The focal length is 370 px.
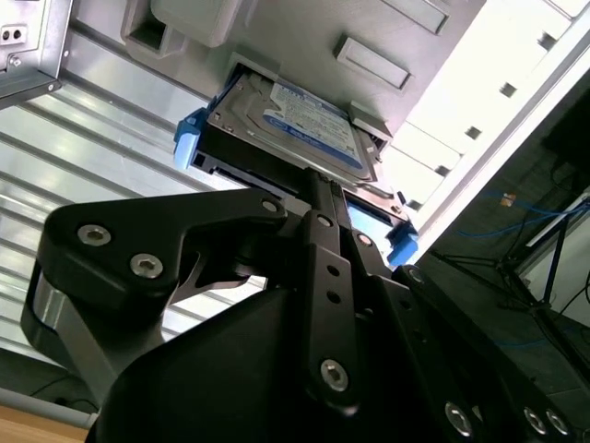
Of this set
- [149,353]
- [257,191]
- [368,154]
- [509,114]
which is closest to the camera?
[149,353]

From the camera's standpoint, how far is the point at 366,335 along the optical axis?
0.088 metres

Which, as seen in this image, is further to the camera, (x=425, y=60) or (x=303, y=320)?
(x=425, y=60)

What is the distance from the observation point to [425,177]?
0.326 metres

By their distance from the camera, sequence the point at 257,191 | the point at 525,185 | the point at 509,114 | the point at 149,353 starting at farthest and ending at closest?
1. the point at 525,185
2. the point at 509,114
3. the point at 257,191
4. the point at 149,353

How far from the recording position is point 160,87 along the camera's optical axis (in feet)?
0.950

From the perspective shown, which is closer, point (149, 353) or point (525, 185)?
point (149, 353)

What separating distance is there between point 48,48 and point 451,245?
1310 millimetres

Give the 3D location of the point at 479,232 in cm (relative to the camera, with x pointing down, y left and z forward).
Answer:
(4.6, -66.4, 129.6)

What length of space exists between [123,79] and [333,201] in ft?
0.768

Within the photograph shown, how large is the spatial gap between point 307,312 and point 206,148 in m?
0.100

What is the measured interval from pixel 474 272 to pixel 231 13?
143.2 cm

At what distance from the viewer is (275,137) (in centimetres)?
17.0

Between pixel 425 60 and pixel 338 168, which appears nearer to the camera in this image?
pixel 338 168

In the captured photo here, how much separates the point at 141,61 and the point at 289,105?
0.452 ft

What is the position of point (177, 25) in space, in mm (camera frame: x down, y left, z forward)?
(-75, 45, 139)

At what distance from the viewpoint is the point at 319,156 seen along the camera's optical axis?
0.178 meters

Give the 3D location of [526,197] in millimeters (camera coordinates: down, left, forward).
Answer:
(-72, -786, 1220)

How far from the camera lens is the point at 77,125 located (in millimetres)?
308

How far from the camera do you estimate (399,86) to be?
0.271 m

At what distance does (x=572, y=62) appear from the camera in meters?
0.274

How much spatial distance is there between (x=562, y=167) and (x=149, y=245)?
4.641ft

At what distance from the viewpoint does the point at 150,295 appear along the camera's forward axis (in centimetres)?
6.9
